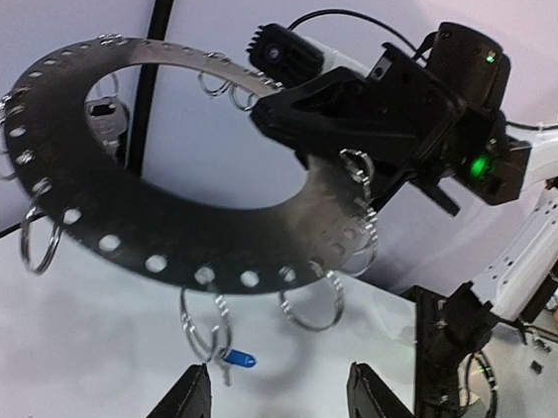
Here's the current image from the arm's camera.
depth at the surface at 526,45: 45.2 centimeters
the surface at 518,268 observed depth: 38.4 centimeters
depth reading for the surface at 489,9: 45.5 centimeters
the surface at 261,102 distance from viewpoint: 14.1 centimeters
the surface at 502,207 distance to camera: 57.7 centimeters
the surface at 502,207 to the surface at 554,321 dist: 43.8 centimeters
far object the surface at 554,321 vs the surface at 94,392: the surface at 554,321
